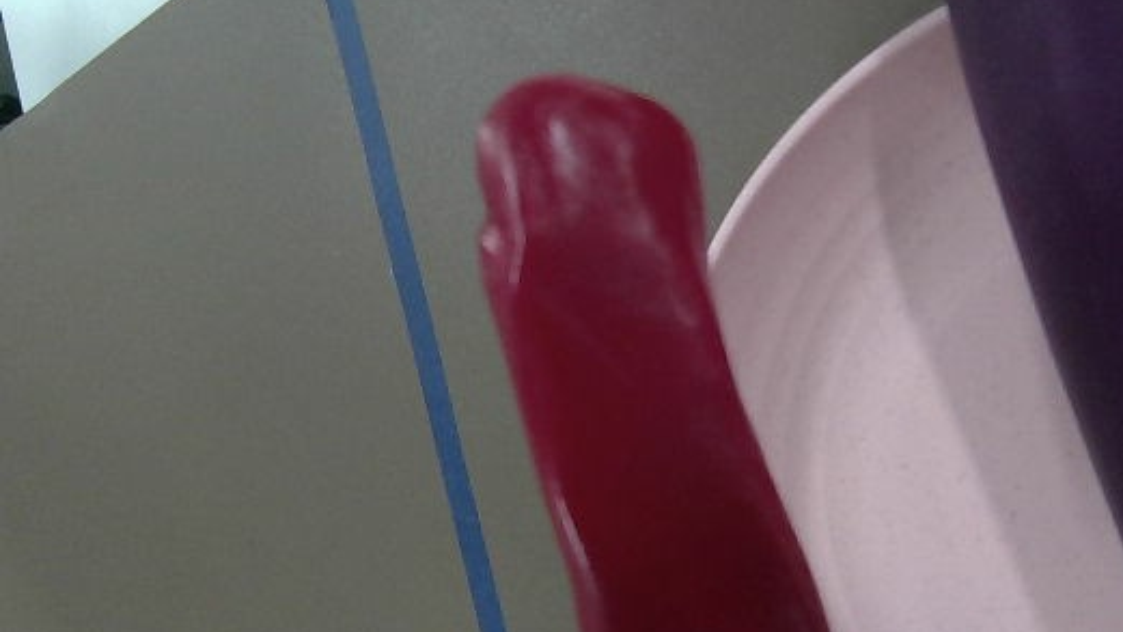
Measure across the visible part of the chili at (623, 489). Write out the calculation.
True size ≈ 3.4 cm
Edges: (550, 511), (759, 451)
Size in pixels = √((759 - 550)² + (511 - 451)²) = 217 px
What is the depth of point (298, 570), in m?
0.337
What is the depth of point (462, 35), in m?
0.274
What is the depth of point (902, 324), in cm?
20.7
